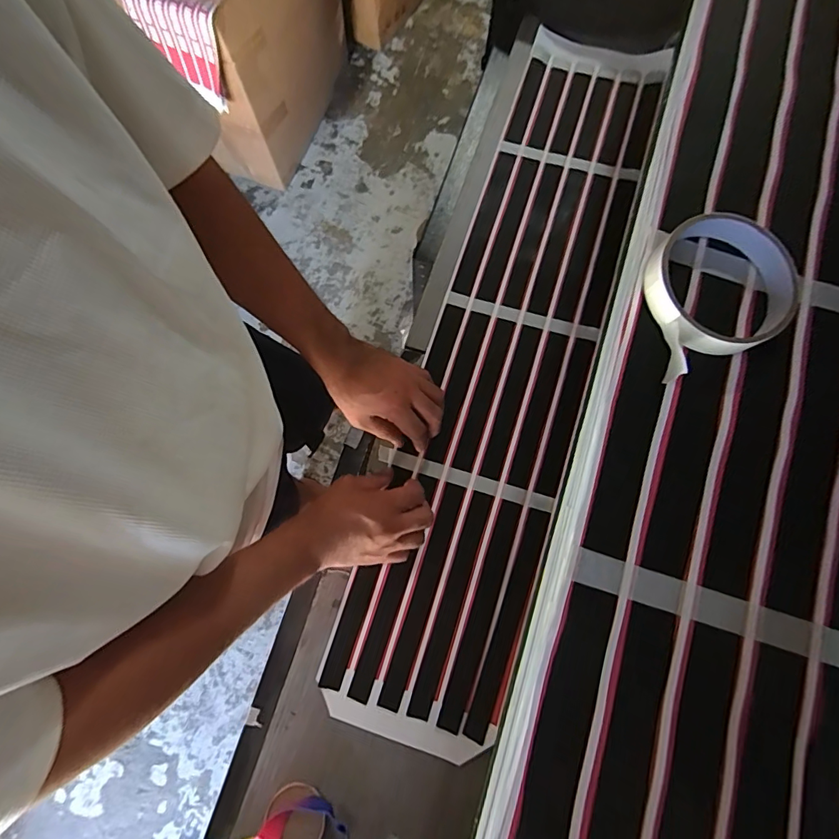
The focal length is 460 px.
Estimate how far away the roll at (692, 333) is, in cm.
27.6
